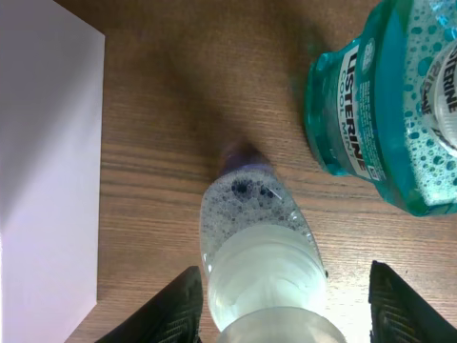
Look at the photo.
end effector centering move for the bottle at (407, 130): right by 4.0 centimetres, up by 4.4 centimetres
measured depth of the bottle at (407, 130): 9.2 centimetres
